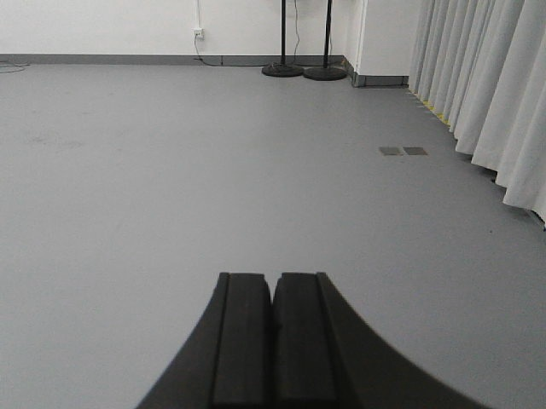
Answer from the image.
the point at <479, 339> range from camera ... 1.23m
the point at <95, 222> range from camera ... 1.76m
the point at <170, 37> range from camera ... 4.06m
